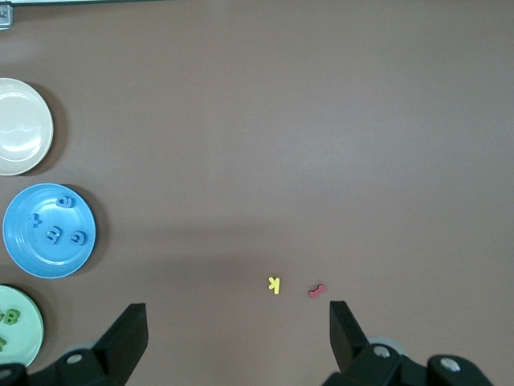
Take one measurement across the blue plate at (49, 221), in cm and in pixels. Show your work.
Real size ≈ 19.7 cm
Edge pixels: (49, 183), (49, 278)
Size in the image = 278 − 183 = 95 px
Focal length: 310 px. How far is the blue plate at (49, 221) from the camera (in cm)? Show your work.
Depth = focal length × real size ÷ size in the image = 310 × 19.7 ÷ 95 = 64.3 cm
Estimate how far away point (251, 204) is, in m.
0.635
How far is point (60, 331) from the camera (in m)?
0.671
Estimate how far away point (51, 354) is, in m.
0.675
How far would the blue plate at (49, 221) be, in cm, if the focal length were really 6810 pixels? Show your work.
Depth = focal length × real size ÷ size in the image = 6810 × 19.7 ÷ 95 = 1412.2 cm
